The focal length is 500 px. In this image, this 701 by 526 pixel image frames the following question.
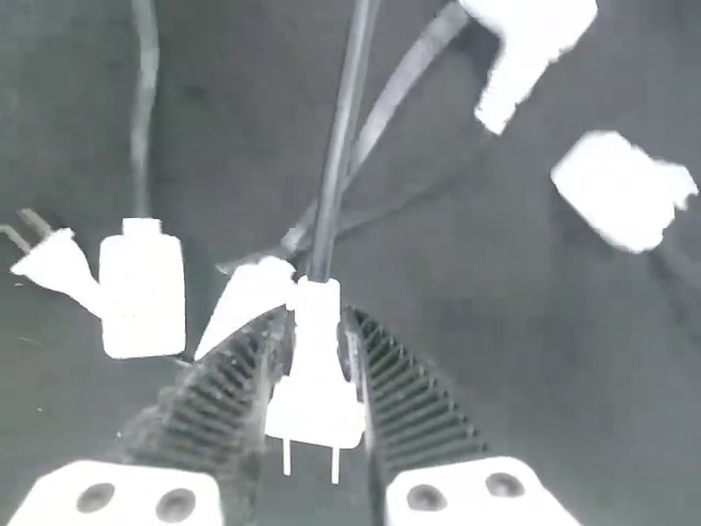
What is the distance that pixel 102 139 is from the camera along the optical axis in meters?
0.206

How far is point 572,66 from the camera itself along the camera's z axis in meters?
0.234

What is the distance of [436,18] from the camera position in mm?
219

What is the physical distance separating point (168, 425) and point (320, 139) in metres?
0.158

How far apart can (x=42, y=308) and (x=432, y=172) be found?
0.601 feet

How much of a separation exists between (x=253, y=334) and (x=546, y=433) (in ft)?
0.728

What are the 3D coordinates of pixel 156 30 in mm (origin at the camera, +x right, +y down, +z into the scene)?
(-76, -91, 201)

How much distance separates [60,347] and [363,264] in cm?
14.0

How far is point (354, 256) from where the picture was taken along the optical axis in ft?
0.772

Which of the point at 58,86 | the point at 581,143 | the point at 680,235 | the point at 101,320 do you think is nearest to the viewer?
the point at 58,86

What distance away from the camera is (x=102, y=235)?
0.214 metres

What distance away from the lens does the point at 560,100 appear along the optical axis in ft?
0.777

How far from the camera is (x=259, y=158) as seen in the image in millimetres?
218

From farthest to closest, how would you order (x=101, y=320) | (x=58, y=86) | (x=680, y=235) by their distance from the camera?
(x=680, y=235) > (x=101, y=320) > (x=58, y=86)

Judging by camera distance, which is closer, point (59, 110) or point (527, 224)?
point (59, 110)

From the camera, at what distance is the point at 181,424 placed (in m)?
0.088

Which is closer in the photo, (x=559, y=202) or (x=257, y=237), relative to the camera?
(x=257, y=237)

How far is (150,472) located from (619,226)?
236 mm

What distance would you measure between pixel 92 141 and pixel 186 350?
0.323 ft

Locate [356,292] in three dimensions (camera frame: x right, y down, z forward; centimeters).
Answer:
(0.6, 1.8, 23.9)

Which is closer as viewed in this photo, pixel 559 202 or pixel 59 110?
pixel 59 110

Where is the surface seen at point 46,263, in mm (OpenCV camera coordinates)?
(-118, 3, 198)

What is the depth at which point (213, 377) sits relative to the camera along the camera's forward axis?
10.0 centimetres
